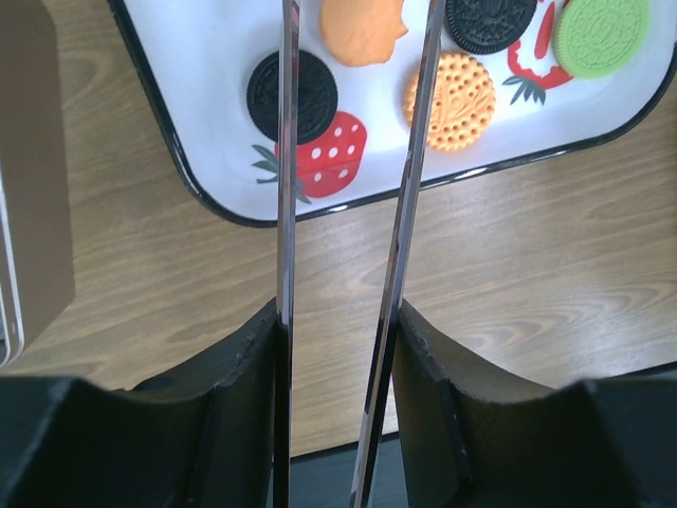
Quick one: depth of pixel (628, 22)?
20.6 cm.
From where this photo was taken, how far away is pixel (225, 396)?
7.3 cm.
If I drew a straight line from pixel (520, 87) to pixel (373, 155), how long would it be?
8.8 cm.
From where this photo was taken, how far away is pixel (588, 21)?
20.5 cm.
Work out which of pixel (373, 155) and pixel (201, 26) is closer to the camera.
Pixel (201, 26).
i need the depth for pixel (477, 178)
24.8 cm.
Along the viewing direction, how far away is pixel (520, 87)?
22.4 cm.
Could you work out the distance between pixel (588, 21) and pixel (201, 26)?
19.2 cm.
